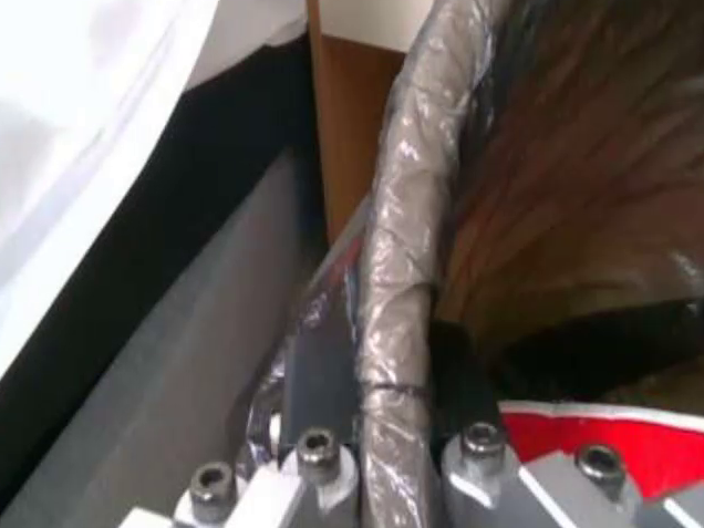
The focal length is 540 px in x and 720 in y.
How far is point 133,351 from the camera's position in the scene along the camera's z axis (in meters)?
0.410

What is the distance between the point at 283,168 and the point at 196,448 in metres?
0.246

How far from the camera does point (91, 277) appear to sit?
359 mm

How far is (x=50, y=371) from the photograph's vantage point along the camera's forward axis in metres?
0.342

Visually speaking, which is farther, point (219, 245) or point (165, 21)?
point (219, 245)

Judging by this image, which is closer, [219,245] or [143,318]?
[143,318]

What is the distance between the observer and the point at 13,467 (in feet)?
1.084

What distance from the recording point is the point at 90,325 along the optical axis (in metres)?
0.367

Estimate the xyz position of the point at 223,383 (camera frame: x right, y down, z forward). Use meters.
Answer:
(-0.131, 0.090, 0.534)

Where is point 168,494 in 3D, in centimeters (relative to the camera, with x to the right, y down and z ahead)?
(-16.4, 15.4, 46.6)

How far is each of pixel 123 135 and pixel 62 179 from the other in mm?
39

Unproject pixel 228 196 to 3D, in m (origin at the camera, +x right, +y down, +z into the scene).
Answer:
(-0.120, -0.048, 0.516)

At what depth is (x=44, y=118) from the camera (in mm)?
248

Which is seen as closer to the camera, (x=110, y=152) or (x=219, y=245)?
(x=110, y=152)

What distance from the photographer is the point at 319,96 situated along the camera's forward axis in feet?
1.912

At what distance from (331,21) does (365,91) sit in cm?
9.9

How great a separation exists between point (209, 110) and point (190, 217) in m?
0.070

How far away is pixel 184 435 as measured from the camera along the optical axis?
0.478m

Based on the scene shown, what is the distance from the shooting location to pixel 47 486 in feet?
1.137

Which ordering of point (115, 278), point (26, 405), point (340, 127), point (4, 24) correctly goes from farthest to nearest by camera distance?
1. point (340, 127)
2. point (115, 278)
3. point (26, 405)
4. point (4, 24)

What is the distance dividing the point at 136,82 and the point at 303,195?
0.379 meters

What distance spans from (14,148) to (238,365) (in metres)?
0.343

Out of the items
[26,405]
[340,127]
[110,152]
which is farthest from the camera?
[340,127]
